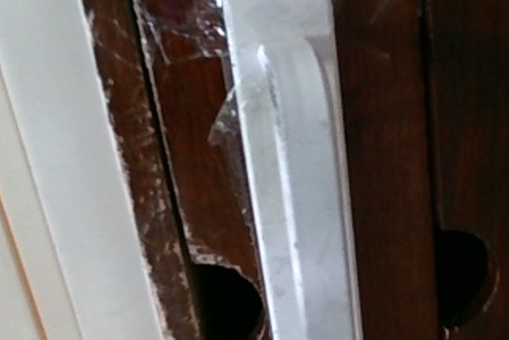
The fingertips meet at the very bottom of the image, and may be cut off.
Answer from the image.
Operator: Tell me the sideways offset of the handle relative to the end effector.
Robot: 0.014 m right
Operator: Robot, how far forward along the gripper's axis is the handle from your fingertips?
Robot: 0.021 m
